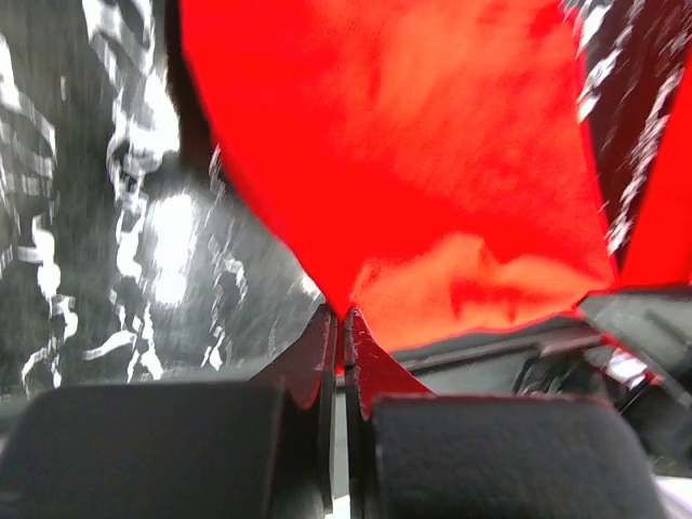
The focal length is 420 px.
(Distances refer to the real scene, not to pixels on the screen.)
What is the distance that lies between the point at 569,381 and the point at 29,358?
0.518 metres

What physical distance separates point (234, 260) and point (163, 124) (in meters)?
0.077

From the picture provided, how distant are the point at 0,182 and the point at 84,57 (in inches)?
2.35

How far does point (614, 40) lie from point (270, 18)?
28.5 centimetres

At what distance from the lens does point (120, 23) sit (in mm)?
165

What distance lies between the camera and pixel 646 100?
1.246 ft

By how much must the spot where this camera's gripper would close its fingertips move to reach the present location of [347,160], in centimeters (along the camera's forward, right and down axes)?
(6.1, 0.2, -7.1)

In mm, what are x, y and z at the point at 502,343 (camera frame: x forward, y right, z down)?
(418, 154, 79)

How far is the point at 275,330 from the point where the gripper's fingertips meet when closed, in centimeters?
12.7

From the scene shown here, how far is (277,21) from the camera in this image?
18.9cm

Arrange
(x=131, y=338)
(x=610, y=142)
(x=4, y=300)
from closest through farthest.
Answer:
1. (x=4, y=300)
2. (x=131, y=338)
3. (x=610, y=142)

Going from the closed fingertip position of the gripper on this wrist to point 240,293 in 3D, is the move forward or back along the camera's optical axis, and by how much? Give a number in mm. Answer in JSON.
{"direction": "forward", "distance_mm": 93}

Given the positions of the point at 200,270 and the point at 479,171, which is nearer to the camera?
the point at 200,270

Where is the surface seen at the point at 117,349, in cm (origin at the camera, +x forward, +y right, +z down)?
(21.8, -12.0, 4.5)

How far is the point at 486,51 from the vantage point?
0.247 meters

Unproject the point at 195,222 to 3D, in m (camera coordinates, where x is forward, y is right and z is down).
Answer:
(0.213, -0.077, -0.021)

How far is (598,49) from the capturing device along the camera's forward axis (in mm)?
319

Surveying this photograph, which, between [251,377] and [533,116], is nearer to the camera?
[251,377]

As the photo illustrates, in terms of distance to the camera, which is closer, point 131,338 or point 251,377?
point 251,377

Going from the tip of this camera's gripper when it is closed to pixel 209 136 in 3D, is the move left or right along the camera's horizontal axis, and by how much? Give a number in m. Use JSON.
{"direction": "left", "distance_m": 0.064}

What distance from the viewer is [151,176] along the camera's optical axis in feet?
0.635

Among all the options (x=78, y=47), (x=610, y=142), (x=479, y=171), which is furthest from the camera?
(x=610, y=142)

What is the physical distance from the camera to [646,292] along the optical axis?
0.817ft

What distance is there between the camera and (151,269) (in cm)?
21.1

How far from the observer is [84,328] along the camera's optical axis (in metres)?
0.205

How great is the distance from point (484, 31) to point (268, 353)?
0.235 metres

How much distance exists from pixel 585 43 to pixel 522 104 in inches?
4.06
